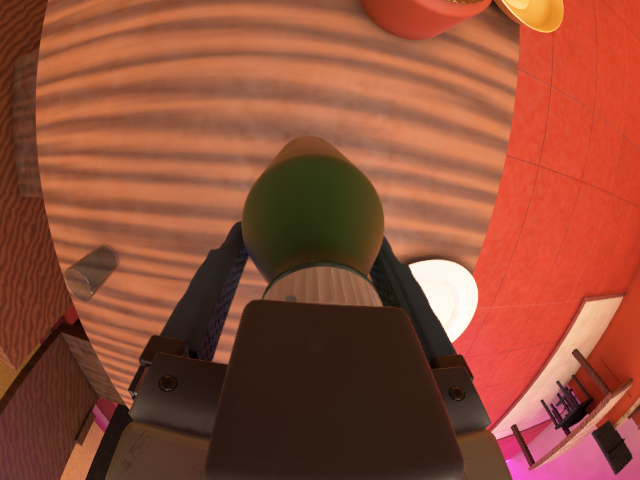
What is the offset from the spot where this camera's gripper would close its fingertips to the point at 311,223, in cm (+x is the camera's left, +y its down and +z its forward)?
(-0.4, -0.5, -7.7)

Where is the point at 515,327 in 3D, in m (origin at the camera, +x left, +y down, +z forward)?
(-1.436, 0.643, 1.644)

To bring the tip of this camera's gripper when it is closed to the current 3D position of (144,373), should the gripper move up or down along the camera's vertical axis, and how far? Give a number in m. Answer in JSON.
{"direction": "down", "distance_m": 0.036}

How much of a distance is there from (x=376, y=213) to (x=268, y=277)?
0.177ft

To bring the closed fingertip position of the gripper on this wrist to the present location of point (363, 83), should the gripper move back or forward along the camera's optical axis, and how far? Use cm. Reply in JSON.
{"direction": "forward", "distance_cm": 18.3}

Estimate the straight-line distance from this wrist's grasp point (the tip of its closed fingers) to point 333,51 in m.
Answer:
0.309

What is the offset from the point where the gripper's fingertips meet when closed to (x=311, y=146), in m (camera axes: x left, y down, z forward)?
(-0.001, -0.055, -0.008)

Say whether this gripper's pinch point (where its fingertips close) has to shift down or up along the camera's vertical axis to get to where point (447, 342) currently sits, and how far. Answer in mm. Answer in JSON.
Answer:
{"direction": "down", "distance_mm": 36}

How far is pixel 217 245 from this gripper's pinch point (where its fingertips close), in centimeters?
32.1

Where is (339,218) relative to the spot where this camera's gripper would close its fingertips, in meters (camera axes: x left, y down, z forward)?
(-0.013, -0.007, -0.073)

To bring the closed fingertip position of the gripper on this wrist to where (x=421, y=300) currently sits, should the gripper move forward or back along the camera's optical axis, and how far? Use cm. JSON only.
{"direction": "back", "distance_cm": 6.1}

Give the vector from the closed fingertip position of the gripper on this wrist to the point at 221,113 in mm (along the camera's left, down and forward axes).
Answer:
(136, -182, 191)

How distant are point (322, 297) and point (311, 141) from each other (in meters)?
0.167

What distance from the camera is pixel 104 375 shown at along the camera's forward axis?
0.988 metres

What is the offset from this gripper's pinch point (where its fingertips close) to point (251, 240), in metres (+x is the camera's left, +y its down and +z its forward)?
(0.022, 0.001, -0.055)

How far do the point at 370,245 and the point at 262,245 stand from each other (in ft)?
0.131

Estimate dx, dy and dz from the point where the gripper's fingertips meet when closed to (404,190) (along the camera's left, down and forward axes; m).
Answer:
(-0.138, -0.077, 0.251)

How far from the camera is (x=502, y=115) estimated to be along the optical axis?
1.210 ft

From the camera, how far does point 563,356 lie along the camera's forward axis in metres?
1.924

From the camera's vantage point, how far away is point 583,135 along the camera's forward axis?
1074 millimetres
